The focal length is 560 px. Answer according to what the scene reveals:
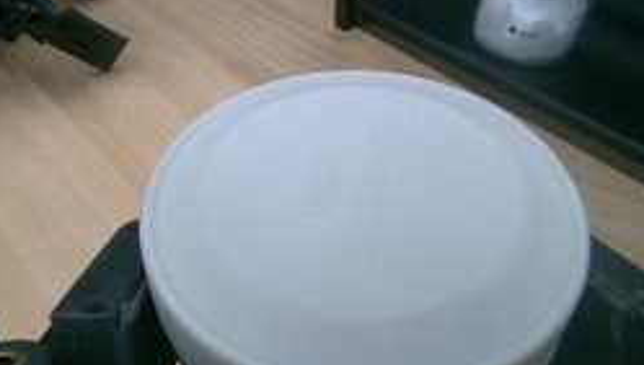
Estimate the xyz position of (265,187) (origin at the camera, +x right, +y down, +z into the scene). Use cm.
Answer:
(-0.7, 0.1, 6.5)

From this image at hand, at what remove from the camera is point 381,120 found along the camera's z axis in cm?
7.3

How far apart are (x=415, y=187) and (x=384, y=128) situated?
1.0 cm

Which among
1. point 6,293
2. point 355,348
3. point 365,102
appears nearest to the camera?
point 355,348

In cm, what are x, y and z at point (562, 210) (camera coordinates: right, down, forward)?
(2.7, 0.3, 6.5)

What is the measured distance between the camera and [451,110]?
0.075 m

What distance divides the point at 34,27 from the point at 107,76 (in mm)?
54

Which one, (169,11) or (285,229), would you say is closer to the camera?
(285,229)

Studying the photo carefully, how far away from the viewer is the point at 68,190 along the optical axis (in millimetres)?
254

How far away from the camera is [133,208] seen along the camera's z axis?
249mm

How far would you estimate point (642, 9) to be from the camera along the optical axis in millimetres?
360

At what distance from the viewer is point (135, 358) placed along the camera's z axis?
0.069 metres

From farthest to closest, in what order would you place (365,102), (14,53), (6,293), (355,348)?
(14,53), (6,293), (365,102), (355,348)

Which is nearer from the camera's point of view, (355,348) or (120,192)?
(355,348)

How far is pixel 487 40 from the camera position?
12.24 inches

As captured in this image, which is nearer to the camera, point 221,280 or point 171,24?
point 221,280

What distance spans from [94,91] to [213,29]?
0.090 m

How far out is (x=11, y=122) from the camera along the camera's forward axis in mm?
287

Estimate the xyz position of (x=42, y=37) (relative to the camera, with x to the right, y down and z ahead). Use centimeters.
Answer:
(-14.2, -7.4, 28.1)

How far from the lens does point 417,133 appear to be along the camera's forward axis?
0.234 ft

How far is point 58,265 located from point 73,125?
0.092 meters

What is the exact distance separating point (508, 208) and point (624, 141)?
0.238 m

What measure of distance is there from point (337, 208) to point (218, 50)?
29.8 cm
